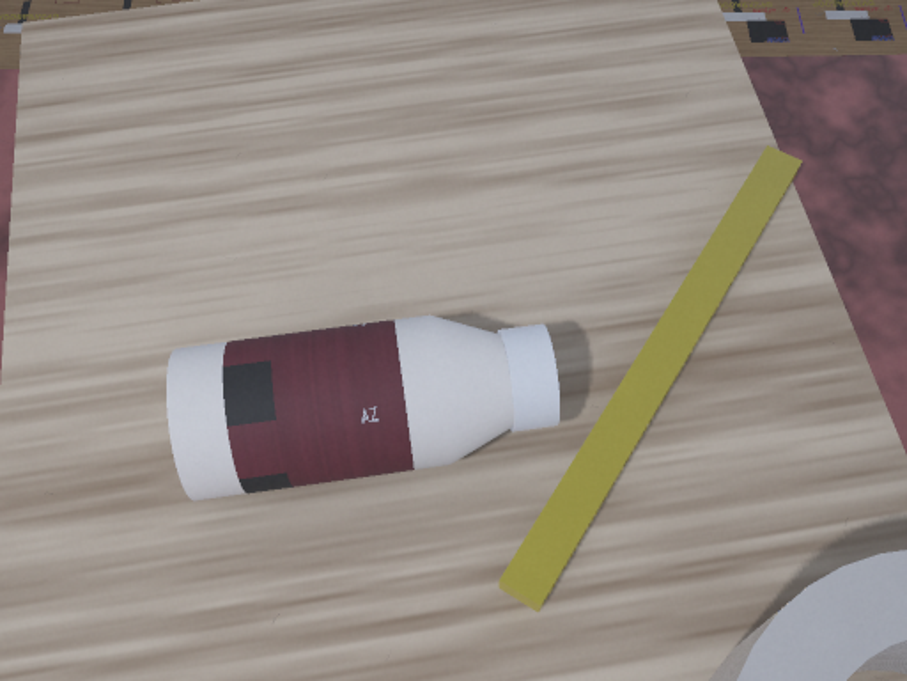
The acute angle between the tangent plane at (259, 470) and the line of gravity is 20°.
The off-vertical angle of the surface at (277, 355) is 70°.
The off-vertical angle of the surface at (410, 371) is 80°.
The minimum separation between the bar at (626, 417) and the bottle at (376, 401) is 1.1 centimetres.
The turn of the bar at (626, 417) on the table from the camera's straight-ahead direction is 34°.
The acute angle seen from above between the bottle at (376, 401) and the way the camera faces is 83°.
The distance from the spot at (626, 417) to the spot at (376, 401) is 8.0 centimetres.
